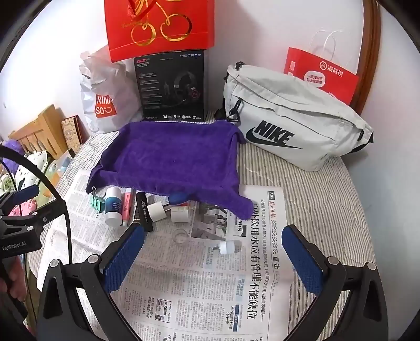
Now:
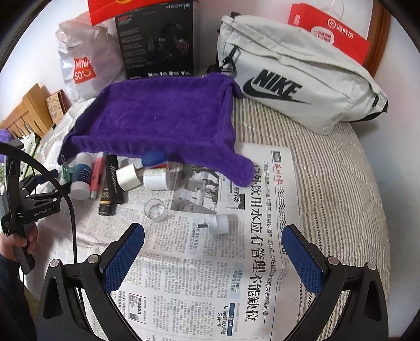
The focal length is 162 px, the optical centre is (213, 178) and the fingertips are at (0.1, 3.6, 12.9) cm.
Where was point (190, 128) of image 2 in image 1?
[204, 172]
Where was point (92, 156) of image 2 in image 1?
[120, 190]
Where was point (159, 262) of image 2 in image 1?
[184, 274]
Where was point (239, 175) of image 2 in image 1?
[242, 211]
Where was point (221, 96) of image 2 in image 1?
[228, 143]
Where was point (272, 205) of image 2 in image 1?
[266, 233]
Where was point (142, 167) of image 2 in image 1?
[168, 204]
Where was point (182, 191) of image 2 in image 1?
[199, 223]
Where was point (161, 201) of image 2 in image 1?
[184, 230]
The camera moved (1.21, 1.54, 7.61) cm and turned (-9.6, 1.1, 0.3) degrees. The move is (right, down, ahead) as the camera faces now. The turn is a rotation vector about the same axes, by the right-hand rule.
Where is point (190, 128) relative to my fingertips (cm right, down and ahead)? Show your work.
Match in image 1: (204, 172)
Lens distortion: too large to triangulate
Estimated depth: about 26.8 cm
Right of the camera: about -3.9 cm
Down from the camera: about -8.6 cm
From the fingertips = (right, down, depth) - fingertips = (-3.9, -8.6, 26.8) - (0.1, 3.6, 12.9) = (-4.0, -12.2, 13.9) cm
If I closed now, would that point be between the fingertips? no
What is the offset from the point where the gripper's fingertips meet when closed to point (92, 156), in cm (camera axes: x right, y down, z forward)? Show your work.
Match in image 1: (120, 190)
Lens distortion: too large to triangulate
Estimated depth: about 24.1 cm
Right of the camera: about -22.9 cm
Down from the camera: about -4.2 cm
From the fingertips = (right, down, depth) - fingertips = (-22.9, -4.2, 24.1) - (0.1, 3.6, 12.9) = (-23.0, -7.8, 11.2) cm
If I closed now, would that point be between the fingertips? no
